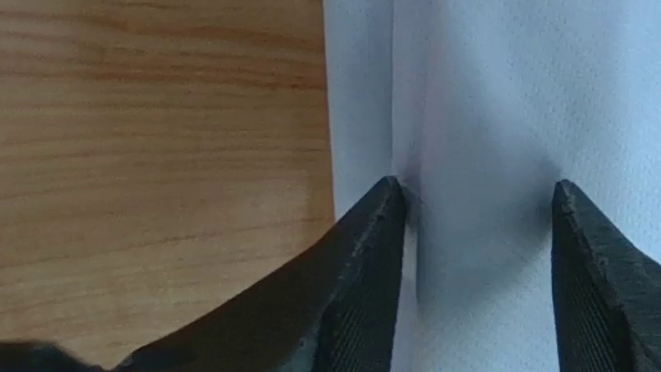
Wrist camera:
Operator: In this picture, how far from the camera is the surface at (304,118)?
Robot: Roughly 15.5 cm.
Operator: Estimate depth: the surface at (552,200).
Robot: Roughly 14.6 cm.
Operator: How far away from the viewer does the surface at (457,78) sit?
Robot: Roughly 13.1 cm.
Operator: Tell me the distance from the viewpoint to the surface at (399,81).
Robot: Roughly 14.3 cm.
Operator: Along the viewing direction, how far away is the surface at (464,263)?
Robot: Roughly 14.2 cm.
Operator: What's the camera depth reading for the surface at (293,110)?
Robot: Roughly 15.3 cm.
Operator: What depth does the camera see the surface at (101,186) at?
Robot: Roughly 15.1 cm.
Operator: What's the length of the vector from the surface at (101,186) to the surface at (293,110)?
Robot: Roughly 3.5 cm.
